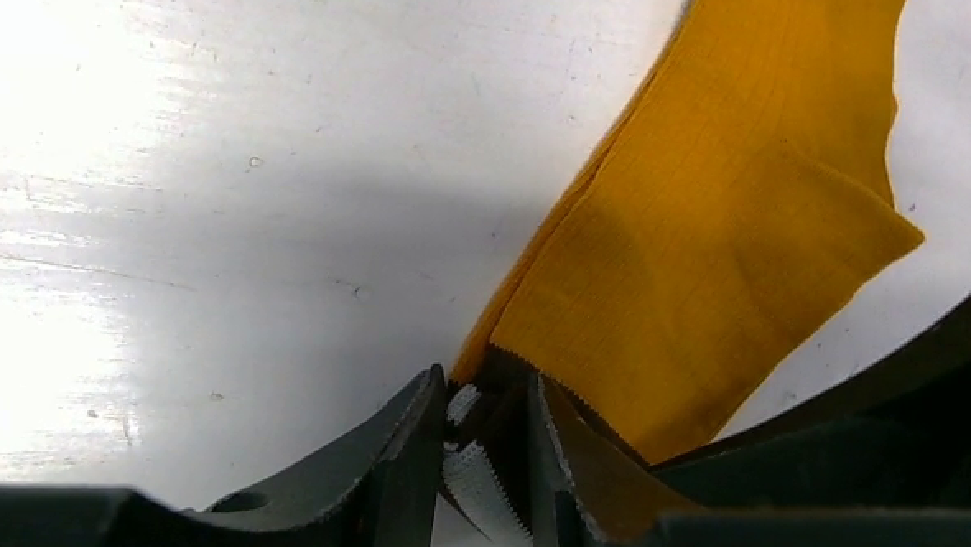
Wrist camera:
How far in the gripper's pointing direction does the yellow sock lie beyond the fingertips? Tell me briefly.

52 mm from the fingertips.

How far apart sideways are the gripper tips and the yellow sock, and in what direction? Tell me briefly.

My estimate is 66 mm right.

